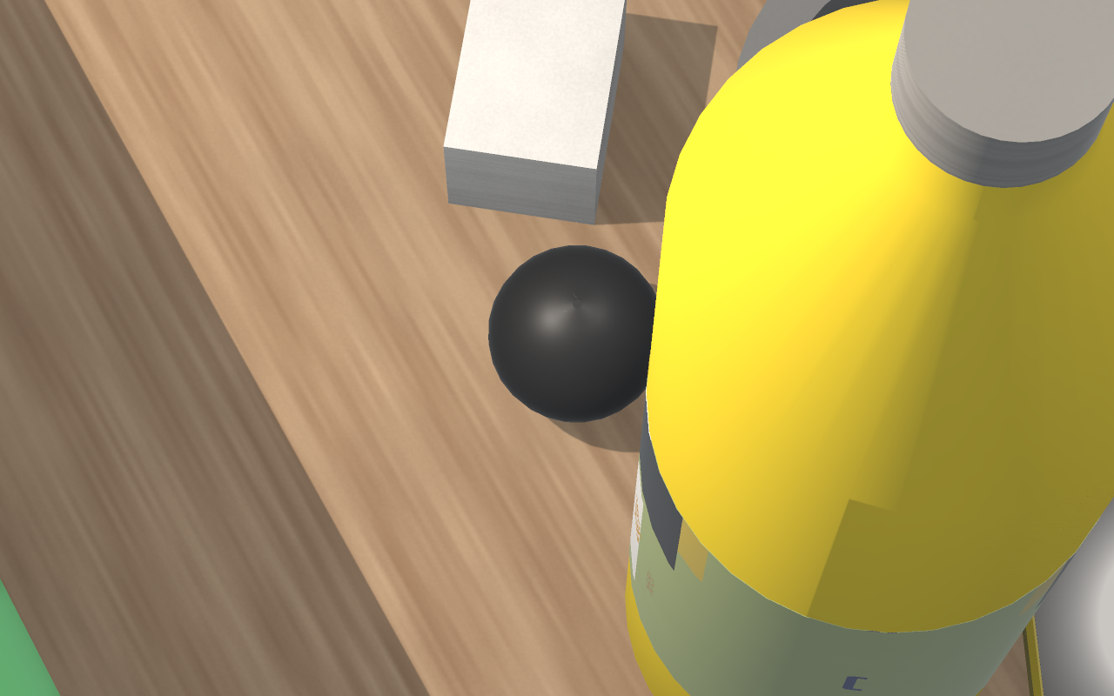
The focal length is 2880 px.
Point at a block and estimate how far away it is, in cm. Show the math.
Position in the image: (534, 106)
Opposite edges: (454, 88), (611, 113)
Apparent span = sqrt((611 - 454)^2 + (113 - 88)^2) = 159 px
Real span: about 3.7 cm
Depth = focal length * real span / apparent span = 2880 * 3.7 / 159 = 67.0 cm
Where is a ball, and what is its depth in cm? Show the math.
Position in the image: (573, 333)
Opposite edges: (561, 420), (579, 245)
Apparent span = sqrt((579 - 561)^2 + (420 - 245)^2) = 176 px
Real span: about 4.1 cm
Depth = focal length * real span / apparent span = 2880 * 4.1 / 176 = 67.1 cm
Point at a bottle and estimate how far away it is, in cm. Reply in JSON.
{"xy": [879, 353], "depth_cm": 42.2}
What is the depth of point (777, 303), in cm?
43.0
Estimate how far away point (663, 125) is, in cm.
71.4
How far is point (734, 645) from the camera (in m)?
0.561
